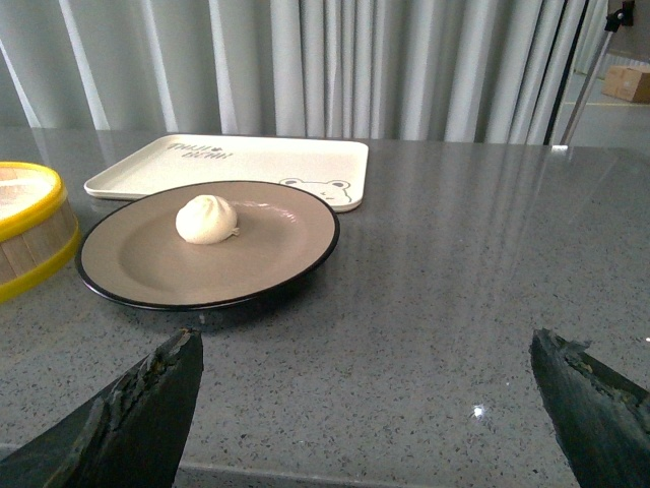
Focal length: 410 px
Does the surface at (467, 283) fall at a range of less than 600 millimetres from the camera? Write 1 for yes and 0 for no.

1

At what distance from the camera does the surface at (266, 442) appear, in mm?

236 millimetres

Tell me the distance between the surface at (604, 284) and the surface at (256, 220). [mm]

344 millimetres

